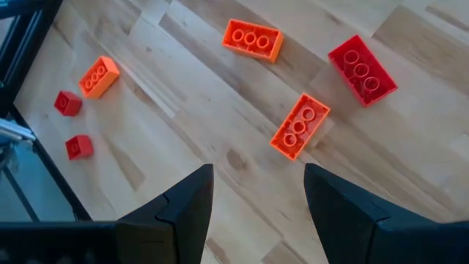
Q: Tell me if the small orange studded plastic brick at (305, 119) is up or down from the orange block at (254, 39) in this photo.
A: Down.
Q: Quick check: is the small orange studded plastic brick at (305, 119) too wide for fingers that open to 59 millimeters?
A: No.
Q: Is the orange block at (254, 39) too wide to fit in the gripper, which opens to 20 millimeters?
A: Yes.
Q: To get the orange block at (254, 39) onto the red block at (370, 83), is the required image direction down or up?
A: Down.
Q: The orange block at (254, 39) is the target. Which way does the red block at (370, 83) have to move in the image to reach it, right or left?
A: Left.
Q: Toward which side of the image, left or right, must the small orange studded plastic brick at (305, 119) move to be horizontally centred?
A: Left.
